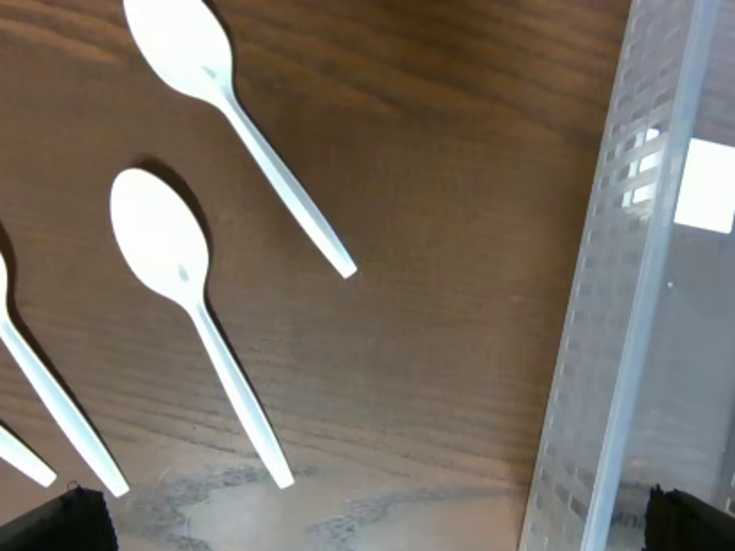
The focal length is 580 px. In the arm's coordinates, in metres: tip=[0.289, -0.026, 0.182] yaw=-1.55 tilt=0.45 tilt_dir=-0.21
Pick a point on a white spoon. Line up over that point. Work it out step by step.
White spoon: pixel (181, 37)
Where the gripper would land: (326, 376)
Offset right in the image ≈ -0.069 m
Offset up in the image ≈ 0.159 m
Image right, in the arm's axes = (cos(yaw), sin(yaw)) = (cos(-1.55), sin(-1.55)) = (0.021, -1.000)
Image up, in the arm's axes = (-sin(yaw), cos(yaw)) = (1.000, 0.021)
Move = offset right × image right + offset up × image up = -0.069 × (0.021, -1.000) + 0.159 × (1.000, 0.021) = (0.158, 0.072) m
New position = tip + move = (0.289, -0.026) + (0.158, 0.072) = (0.447, 0.046) m
Length of the move = √(0.158² + 0.072²) = 0.174 m
Lined up already (within 0.02 m)? 0.174 ≥ 0.02, so no
